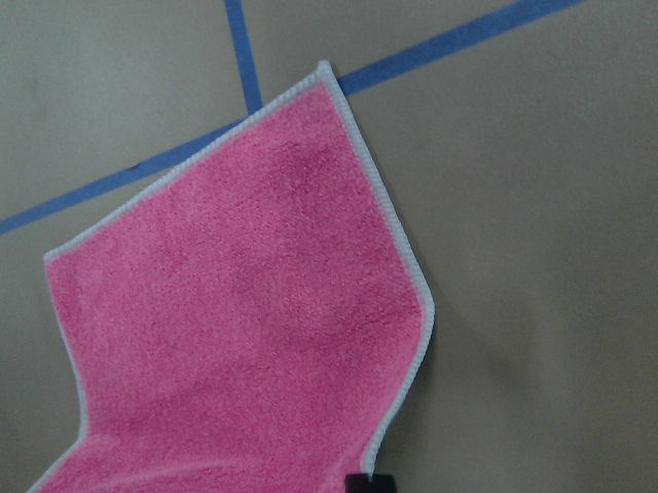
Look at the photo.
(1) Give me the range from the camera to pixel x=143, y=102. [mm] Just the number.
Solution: 290
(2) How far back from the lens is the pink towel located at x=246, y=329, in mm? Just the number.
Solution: 254
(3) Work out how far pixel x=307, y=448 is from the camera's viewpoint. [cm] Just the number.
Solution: 23.7
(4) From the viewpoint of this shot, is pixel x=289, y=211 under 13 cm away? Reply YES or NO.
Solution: NO
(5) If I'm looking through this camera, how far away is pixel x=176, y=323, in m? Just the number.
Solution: 0.276
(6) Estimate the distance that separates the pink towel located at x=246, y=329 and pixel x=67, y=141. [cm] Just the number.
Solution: 19.0
